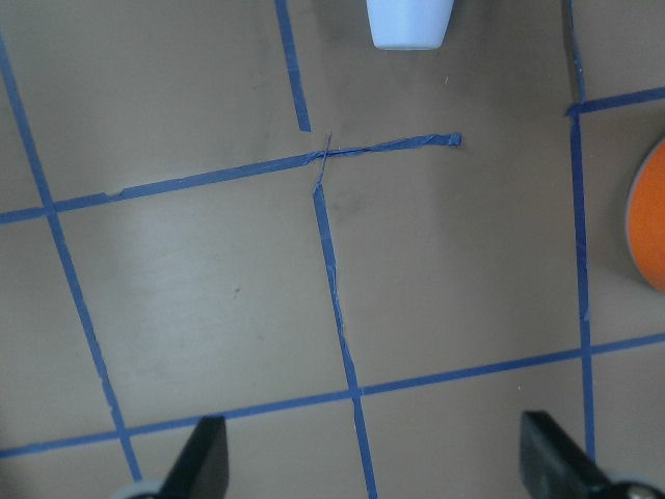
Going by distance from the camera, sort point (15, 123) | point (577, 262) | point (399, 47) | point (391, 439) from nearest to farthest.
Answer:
point (399, 47) < point (15, 123) < point (577, 262) < point (391, 439)

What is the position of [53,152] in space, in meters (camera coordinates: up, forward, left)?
(0.087, 0.432, 0.252)

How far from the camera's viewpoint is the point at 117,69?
0.41m

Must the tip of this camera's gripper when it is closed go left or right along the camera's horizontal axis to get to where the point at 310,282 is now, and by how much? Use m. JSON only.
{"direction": "left", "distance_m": 0.035}

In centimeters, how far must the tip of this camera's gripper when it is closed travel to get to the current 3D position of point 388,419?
37.1

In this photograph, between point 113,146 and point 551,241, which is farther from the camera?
point 551,241

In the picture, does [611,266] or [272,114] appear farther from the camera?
[611,266]

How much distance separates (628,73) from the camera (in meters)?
0.42

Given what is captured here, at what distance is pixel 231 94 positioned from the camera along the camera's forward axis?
1.386 feet

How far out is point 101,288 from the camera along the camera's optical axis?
0.47 meters

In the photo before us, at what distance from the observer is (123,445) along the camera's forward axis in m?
0.51

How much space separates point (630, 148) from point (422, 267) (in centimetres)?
21.7

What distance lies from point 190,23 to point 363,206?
0.707ft

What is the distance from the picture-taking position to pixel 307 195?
446 millimetres

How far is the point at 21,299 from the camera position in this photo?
18.41 inches

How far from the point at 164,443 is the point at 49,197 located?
27.5 centimetres

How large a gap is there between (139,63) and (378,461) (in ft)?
1.49

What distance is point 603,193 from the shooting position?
0.45 metres

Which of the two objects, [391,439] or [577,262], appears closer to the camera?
[577,262]

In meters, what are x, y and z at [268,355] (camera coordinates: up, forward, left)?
(-0.106, 0.487, 0.067)

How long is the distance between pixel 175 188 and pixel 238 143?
72 mm

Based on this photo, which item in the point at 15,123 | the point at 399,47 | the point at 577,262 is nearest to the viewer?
the point at 399,47

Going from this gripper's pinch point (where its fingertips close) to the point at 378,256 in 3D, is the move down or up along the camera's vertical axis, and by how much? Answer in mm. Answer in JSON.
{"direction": "up", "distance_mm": 51}

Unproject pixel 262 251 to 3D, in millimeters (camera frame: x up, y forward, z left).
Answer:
(-1, 459, 69)

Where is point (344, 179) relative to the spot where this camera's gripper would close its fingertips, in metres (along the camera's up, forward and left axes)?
(0.122, 0.283, 0.003)

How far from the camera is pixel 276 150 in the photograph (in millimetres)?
435

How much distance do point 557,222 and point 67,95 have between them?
0.46m
